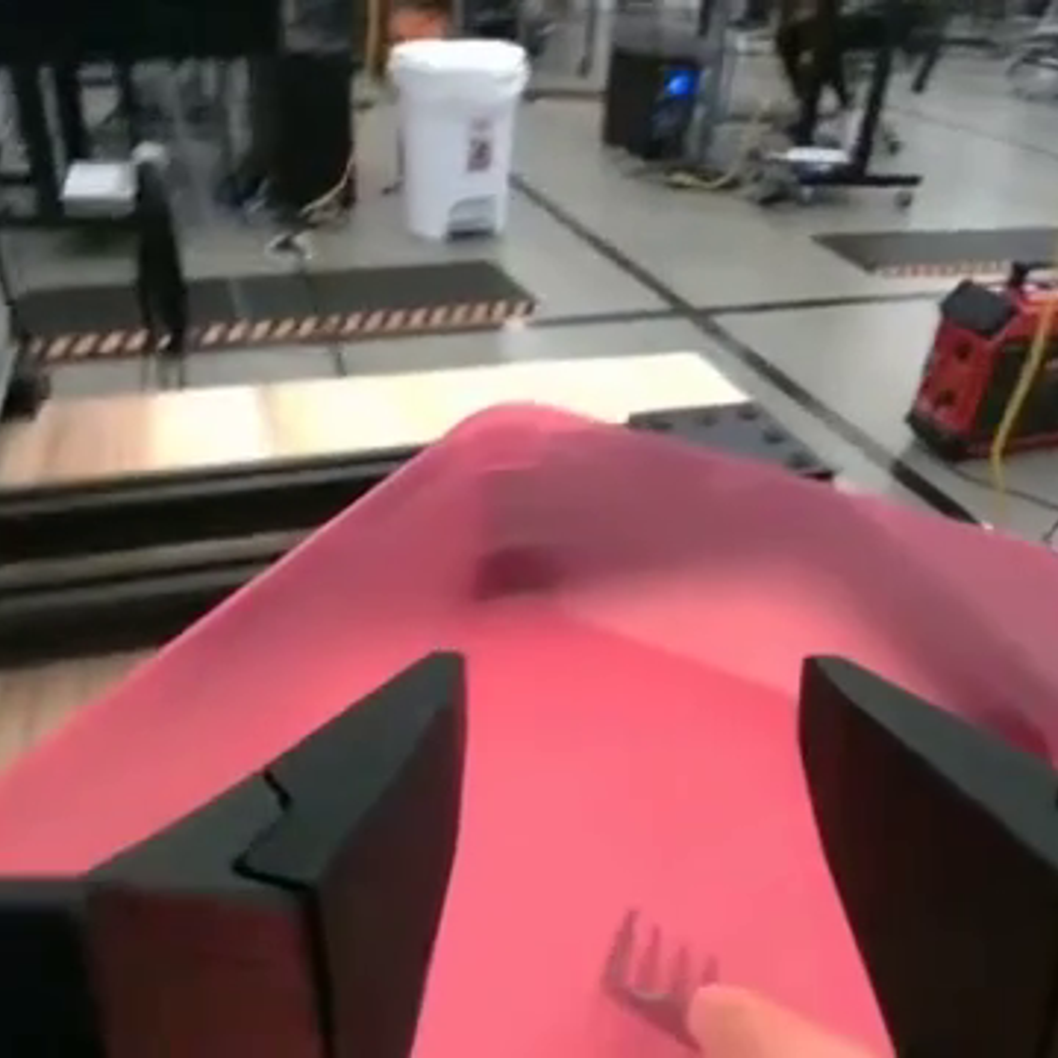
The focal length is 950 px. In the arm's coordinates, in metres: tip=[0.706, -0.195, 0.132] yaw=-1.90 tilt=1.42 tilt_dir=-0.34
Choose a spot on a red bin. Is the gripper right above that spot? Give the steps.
Red bin: at (1006, 630)
Spot straight below the gripper: below the picture
Offset right in the picture ≈ 0.110 m
Offset up in the picture ≈ 0.114 m
Picture right, in the arm's axes = (cos(yaw), sin(yaw)) = (cos(-1.90), sin(-1.90)) = (-0.323, -0.946)
Picture up, in the arm's axes = (-sin(yaw), cos(yaw)) = (0.946, -0.323)
Move = offset right × picture right + offset up × picture up = 0.110 × (-0.323, -0.946) + 0.114 × (0.946, -0.323) = (0.072, -0.141) m
Target = tip + move = (0.706, -0.195) + (0.072, -0.141) = (0.778, -0.336) m
Length of the move = √(0.072² + (-0.141)²) = 0.158 m
Lined up (within 0.02 m)? 0.158 ≥ 0.02, so no
